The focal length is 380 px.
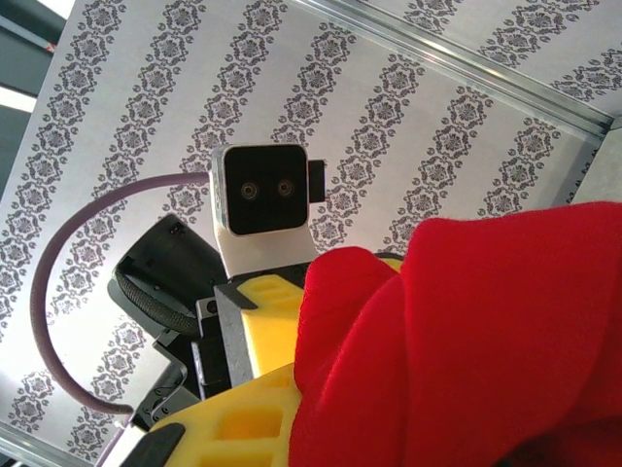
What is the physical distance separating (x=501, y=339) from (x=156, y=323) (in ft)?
0.82

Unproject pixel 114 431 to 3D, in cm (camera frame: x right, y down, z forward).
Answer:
(-40.7, 40.0, 78.1)

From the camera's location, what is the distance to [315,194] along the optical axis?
198 millimetres

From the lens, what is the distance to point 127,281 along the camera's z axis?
23.8cm

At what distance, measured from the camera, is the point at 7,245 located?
741mm

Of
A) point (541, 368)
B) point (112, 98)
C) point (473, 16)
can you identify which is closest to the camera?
point (541, 368)

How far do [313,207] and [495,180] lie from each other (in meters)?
0.34

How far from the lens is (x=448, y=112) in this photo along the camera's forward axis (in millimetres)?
684

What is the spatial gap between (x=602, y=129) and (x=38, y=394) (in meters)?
1.18

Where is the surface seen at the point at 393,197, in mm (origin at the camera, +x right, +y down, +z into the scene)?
(151, -73, 707)

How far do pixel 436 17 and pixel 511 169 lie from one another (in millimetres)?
295

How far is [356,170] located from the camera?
704 millimetres

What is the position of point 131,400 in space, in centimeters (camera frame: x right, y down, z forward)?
(-36.5, 33.1, 77.1)

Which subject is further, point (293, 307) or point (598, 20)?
point (598, 20)

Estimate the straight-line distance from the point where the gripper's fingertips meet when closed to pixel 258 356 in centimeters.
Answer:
2.5

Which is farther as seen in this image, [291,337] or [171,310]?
[171,310]

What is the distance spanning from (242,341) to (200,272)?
0.13 metres

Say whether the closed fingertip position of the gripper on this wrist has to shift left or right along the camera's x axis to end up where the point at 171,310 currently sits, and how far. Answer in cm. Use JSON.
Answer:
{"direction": "left", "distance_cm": 9.0}

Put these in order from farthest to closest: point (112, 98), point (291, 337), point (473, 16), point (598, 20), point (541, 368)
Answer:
point (112, 98), point (473, 16), point (598, 20), point (291, 337), point (541, 368)

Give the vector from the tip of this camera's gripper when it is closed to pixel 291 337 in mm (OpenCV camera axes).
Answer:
(-6, -7, 17)

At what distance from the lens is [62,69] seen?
2.297ft

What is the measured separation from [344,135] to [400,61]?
0.16m

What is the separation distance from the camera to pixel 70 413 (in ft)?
2.56

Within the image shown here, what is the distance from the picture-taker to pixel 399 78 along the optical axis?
2.237ft

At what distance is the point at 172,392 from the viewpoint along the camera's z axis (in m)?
0.27

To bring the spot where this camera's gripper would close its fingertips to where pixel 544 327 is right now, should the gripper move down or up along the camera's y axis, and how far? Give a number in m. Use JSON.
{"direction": "up", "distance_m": 0.024}

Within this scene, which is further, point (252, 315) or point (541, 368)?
point (252, 315)
